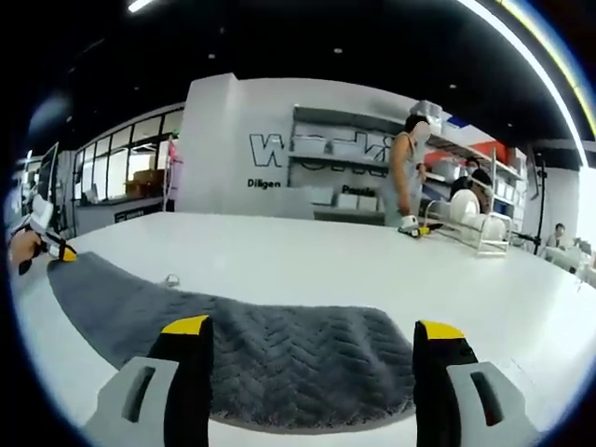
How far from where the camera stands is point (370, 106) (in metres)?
2.354

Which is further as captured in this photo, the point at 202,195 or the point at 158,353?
the point at 202,195

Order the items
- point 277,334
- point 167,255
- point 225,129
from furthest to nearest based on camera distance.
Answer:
1. point 225,129
2. point 167,255
3. point 277,334

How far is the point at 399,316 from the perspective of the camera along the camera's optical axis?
0.252 meters

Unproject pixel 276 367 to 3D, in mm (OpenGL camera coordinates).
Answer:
(-30, -126, -152)

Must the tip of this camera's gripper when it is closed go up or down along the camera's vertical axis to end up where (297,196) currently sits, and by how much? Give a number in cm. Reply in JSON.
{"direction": "up", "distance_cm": 34.1}

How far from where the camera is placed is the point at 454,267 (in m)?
0.450

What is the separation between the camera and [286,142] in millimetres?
2465

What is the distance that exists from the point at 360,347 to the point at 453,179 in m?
2.819

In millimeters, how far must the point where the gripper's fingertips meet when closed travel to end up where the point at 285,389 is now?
83

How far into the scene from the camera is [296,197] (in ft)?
5.064

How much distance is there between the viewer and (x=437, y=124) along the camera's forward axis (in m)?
1.875

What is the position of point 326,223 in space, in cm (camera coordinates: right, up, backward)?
(8.7, 4.8, -97.1)

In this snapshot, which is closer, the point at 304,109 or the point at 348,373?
the point at 348,373

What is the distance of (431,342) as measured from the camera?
7.6 centimetres

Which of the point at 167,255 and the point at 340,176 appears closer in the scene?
the point at 167,255

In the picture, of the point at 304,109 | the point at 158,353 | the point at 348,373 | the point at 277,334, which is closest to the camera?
the point at 158,353

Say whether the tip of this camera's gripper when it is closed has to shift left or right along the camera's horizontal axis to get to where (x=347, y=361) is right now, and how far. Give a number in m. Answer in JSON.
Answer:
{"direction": "right", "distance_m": 0.027}

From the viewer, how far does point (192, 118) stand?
6.989ft

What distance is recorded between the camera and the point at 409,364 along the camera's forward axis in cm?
14.2

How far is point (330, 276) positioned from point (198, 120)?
115.01 inches

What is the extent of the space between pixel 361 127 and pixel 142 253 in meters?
2.753

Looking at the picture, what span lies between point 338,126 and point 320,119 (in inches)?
11.92

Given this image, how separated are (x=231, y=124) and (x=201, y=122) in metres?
0.457

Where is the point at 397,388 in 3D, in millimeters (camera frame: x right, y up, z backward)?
(77, -135, -118)

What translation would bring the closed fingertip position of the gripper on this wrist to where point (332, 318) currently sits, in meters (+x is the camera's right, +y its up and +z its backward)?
(0.019, -0.053, -0.106)

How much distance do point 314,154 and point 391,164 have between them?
0.873 meters
